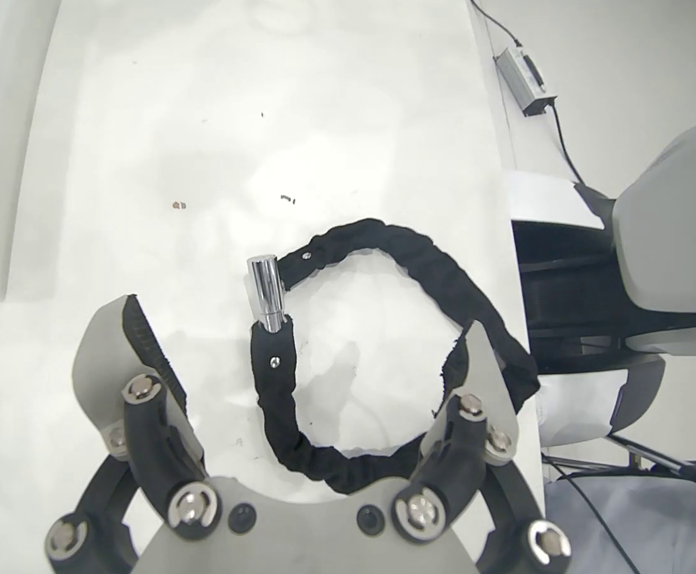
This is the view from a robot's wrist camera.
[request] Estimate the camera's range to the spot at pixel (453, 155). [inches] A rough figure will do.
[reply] About 12 in
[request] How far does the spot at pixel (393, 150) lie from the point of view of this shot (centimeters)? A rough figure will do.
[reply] About 28 cm
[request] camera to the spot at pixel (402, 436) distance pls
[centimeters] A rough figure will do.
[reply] About 22 cm
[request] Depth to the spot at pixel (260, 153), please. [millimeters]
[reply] About 241 mm
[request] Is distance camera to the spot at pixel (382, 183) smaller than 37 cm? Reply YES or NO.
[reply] YES
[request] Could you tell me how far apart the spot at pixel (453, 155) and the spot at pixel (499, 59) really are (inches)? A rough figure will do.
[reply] About 55 in
